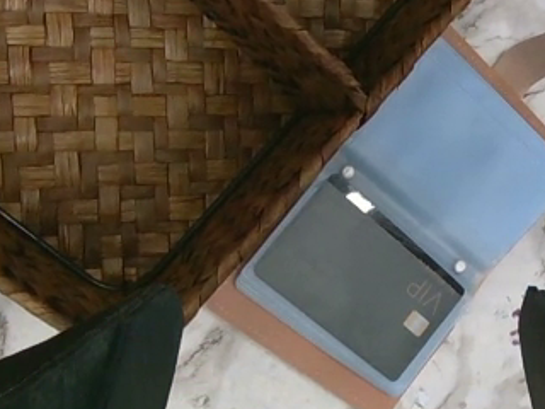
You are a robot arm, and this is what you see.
> I need the actual distance from pixel (220, 63) to pixel (431, 164), not the on-screen one. Answer in millimeters. Return JSON.
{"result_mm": 98}
> I need the actual distance from pixel (375, 254) to pixel (48, 120), not the on-screen one. Answer in millimeters. Return JSON.
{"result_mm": 139}
> I need the actual distance from pixel (470, 397) to pixel (215, 113), not the on-screen one. Answer in millimeters. Return JSON.
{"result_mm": 186}
> Determine whether pixel (470, 397) or pixel (220, 63) is closer to the camera. Return JSON.
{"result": "pixel (220, 63)"}
> For this image, determine the depth of pixel (48, 120). Answer in millimeters. Return JSON.
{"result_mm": 263}
> camera to pixel (474, 218) distance pls
Answer in millimeters. Return JSON.
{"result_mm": 293}
> Compute the depth of pixel (215, 113) in camera coordinates. Answer in millimeters. Return JSON.
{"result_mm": 276}
> Quick one: depth of pixel (431, 164) in millimeters? Return JSON.
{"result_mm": 285}
